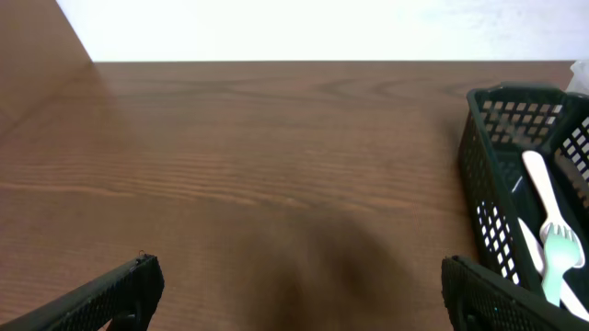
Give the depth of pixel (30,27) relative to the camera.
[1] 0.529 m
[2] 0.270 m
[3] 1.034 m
1
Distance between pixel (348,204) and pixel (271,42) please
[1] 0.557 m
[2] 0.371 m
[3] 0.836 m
2
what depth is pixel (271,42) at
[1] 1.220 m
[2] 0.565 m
2
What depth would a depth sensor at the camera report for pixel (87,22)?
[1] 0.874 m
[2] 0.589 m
2
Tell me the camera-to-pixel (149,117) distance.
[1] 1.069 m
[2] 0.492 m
2
